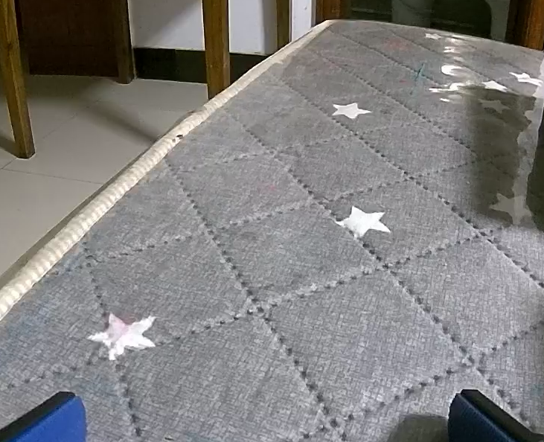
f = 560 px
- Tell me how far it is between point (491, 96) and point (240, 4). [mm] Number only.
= 1863
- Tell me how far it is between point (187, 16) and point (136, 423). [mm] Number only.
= 2188
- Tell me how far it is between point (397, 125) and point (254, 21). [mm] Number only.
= 1910
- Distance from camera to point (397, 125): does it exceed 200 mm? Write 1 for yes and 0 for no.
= 1
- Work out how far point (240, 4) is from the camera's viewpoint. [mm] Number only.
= 2055
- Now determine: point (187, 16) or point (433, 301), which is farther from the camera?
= point (187, 16)
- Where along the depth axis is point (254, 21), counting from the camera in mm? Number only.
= 2083
